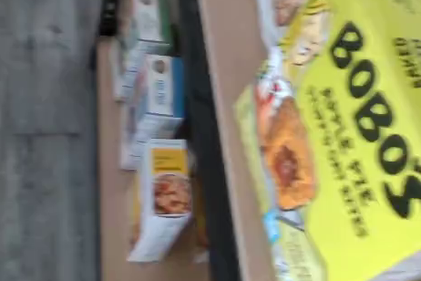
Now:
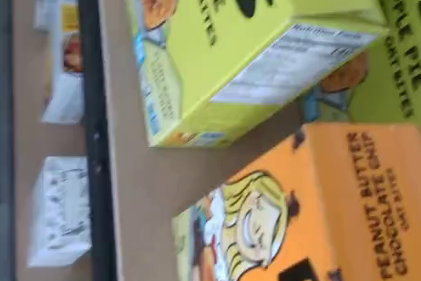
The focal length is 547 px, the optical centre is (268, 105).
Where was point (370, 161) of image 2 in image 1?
out of view
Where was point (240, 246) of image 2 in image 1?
out of view
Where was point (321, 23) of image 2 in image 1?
out of view
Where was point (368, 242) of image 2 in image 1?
out of view
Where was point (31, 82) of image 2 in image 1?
[118, 222]
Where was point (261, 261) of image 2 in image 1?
out of view
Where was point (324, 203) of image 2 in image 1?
out of view
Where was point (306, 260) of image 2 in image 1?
out of view
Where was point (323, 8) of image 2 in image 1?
out of view
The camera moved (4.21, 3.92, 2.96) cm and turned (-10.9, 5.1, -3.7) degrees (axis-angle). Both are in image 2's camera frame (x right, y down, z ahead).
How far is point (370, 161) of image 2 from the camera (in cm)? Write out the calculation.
Match in image 1: out of view, so can't triangulate
Depth by eye ≈ 17.9 cm
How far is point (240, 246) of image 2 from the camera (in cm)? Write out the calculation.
Match in image 1: out of view, so can't triangulate
Depth by eye ≈ 21.4 cm
